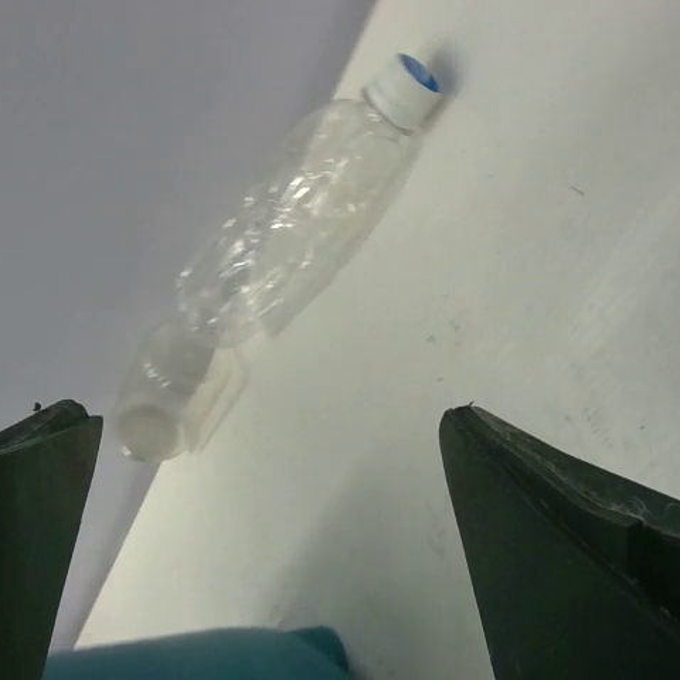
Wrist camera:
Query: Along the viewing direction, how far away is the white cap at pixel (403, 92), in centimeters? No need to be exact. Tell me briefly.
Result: From the viewpoint of this photo, the white cap at pixel (403, 92) is 29 cm away.
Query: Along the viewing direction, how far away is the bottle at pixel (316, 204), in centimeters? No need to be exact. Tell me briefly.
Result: From the viewpoint of this photo, the bottle at pixel (316, 204) is 37 cm away.
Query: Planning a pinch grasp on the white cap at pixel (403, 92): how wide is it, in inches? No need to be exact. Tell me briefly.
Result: The width across the white cap at pixel (403, 92) works out to 1 in.
